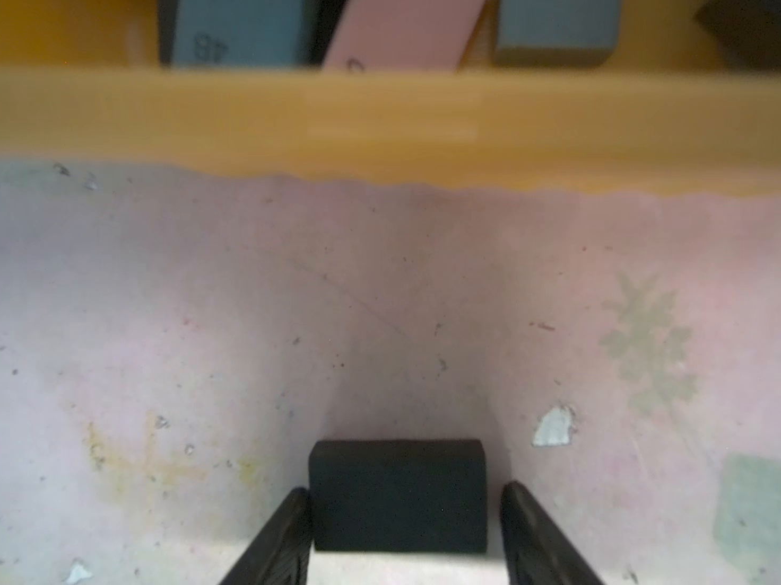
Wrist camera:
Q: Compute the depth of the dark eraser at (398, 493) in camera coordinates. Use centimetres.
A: 8.6 centimetres
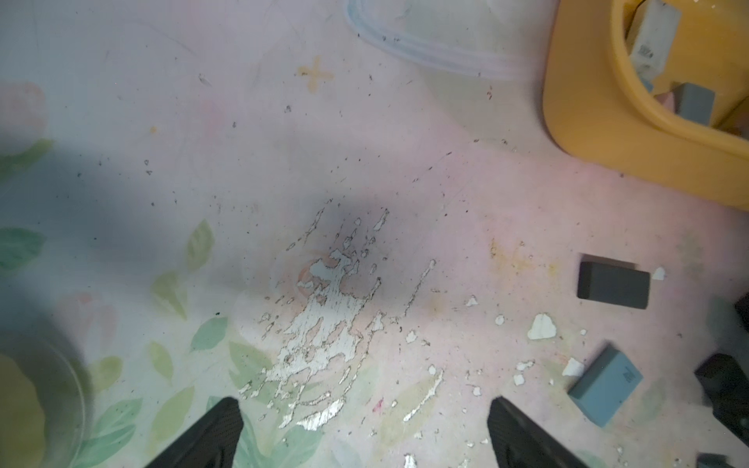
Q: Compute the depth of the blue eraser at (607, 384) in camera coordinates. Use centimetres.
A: 17.6 centimetres
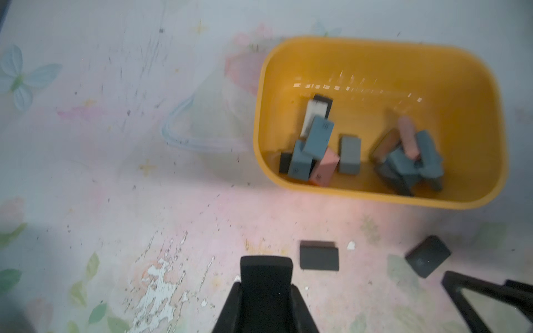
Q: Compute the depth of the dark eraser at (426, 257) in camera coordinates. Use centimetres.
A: 21.7 centimetres
